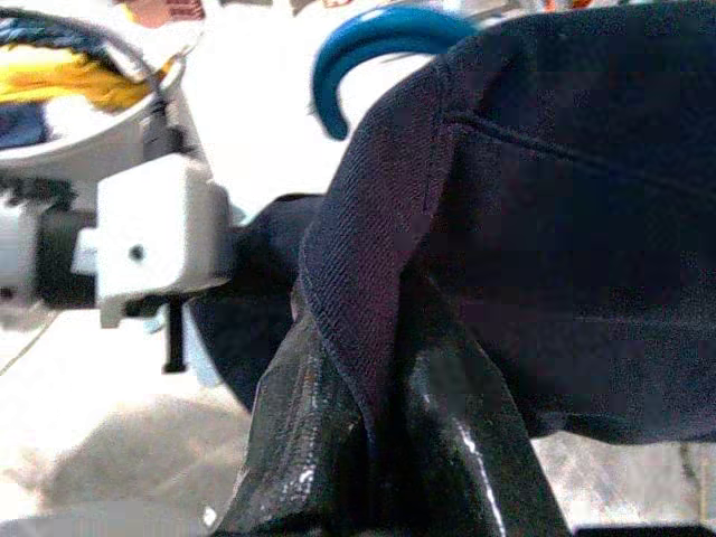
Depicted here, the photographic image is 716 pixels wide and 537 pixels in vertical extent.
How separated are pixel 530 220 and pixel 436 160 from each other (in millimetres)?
30

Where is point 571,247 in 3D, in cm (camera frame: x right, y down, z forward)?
(4.7, -0.3, 10.1)

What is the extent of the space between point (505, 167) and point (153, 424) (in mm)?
848

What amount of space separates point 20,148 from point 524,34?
24.98 inches

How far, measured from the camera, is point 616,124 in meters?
0.092

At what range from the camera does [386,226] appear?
69 millimetres

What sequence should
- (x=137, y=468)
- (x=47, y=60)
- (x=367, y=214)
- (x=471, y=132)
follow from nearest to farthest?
1. (x=367, y=214)
2. (x=471, y=132)
3. (x=47, y=60)
4. (x=137, y=468)

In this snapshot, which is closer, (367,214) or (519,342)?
(367,214)

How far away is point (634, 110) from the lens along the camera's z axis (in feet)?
0.301

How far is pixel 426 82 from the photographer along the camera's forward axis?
0.079 meters

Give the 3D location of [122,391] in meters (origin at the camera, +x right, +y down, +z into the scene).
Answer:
(-0.419, 0.226, 0.804)

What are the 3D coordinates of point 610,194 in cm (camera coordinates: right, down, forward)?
(5.3, -1.5, 9.6)

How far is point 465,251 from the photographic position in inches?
3.93

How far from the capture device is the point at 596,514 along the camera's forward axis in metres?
0.730

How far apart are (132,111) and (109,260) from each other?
0.467m

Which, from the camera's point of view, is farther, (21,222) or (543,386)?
(21,222)

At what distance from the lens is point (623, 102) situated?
91mm

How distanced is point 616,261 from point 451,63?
5.7 centimetres

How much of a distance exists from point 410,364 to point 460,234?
0.044 m

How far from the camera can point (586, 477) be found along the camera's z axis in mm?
760

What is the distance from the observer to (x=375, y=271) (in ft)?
0.213

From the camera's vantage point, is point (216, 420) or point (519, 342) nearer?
point (519, 342)

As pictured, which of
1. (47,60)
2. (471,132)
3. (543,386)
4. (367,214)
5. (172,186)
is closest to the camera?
(367,214)
